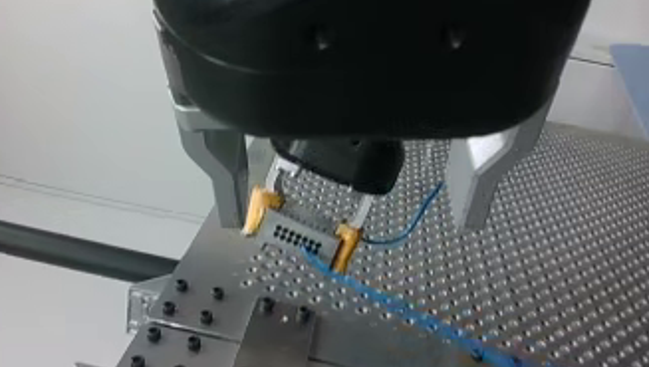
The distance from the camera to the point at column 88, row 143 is 1.75 meters.
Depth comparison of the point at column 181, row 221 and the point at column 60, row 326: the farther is the point at column 181, row 221.
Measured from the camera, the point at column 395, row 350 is 0.47 meters away.
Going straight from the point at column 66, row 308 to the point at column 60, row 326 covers 0.06 meters.
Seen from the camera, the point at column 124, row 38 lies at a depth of 1.59 meters.
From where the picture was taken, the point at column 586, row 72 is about 1.47 meters away.
